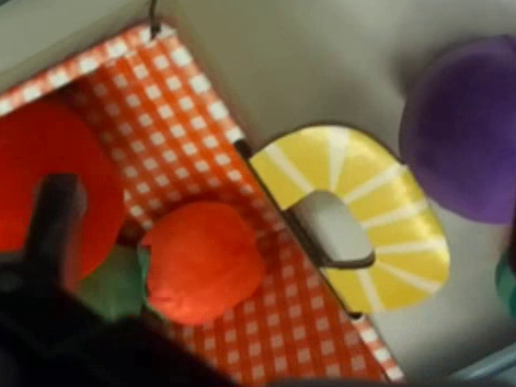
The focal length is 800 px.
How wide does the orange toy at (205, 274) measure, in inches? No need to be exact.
around 2 inches
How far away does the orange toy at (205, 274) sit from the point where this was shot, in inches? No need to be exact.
around 13 inches
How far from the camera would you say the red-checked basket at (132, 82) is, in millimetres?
around 344 millimetres
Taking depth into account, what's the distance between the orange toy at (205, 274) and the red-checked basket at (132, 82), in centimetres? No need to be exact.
around 9 centimetres
